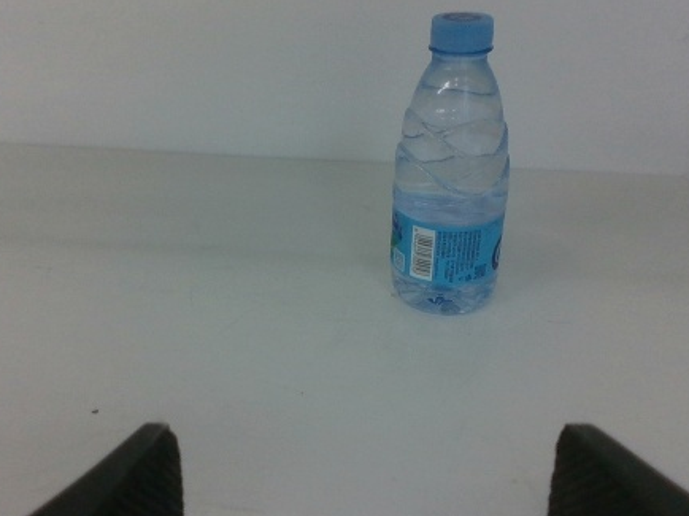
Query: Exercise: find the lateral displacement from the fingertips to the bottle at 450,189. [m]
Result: 0.055 metres to the right.
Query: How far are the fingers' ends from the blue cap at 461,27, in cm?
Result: 28.1 centimetres.
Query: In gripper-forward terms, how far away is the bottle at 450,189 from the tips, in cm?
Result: 27.6 centimetres.
